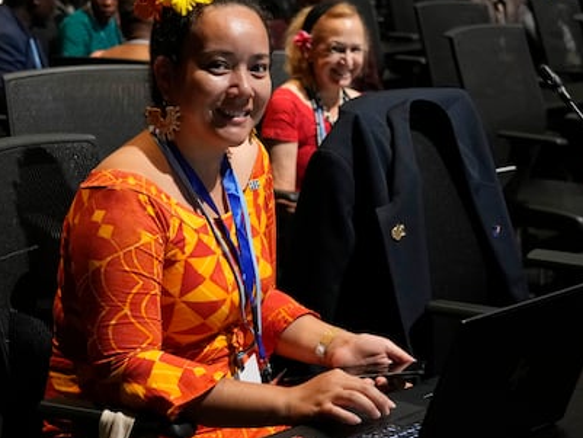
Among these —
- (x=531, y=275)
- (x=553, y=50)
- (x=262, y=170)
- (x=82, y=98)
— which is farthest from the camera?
(x=553, y=50)

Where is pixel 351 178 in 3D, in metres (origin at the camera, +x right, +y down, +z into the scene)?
(0.11, -0.08, 2.71)

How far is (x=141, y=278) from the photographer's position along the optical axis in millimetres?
2035

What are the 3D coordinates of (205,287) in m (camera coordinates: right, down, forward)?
(-0.13, 0.10, 2.15)

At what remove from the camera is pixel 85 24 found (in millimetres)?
6273

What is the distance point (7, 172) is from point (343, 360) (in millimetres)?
696

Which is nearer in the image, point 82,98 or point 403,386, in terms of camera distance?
point 403,386

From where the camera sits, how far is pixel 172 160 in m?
2.18

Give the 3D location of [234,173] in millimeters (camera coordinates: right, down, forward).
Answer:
(-90, -72, 2332)

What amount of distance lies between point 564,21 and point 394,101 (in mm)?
4557

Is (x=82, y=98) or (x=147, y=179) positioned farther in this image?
(x=82, y=98)

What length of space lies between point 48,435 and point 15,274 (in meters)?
0.33

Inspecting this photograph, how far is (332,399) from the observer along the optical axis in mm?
1906

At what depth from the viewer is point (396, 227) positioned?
107 inches

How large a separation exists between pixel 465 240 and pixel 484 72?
2153 millimetres

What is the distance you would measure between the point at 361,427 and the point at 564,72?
531 centimetres

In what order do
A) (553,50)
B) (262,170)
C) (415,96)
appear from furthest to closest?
(553,50) > (415,96) > (262,170)

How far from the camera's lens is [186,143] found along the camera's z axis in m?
2.20

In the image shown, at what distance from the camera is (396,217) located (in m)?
2.71

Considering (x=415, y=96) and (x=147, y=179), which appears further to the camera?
(x=415, y=96)

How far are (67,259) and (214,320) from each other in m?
0.24

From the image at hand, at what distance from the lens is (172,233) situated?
2.11 meters

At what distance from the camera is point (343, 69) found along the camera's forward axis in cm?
405
